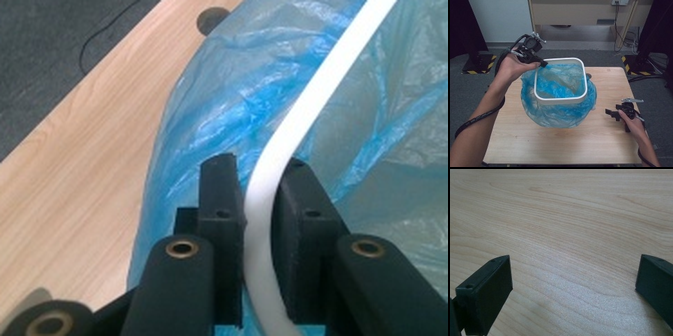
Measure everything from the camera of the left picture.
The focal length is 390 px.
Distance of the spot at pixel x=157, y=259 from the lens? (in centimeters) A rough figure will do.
about 7 cm
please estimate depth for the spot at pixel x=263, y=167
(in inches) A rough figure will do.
about 4 in
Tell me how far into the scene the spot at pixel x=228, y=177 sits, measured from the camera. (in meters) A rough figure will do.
about 0.10 m
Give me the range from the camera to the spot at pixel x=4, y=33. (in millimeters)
about 1257 mm
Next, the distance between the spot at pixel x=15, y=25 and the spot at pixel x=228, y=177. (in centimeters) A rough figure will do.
about 144 cm
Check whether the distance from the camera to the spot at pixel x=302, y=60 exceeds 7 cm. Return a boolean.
true
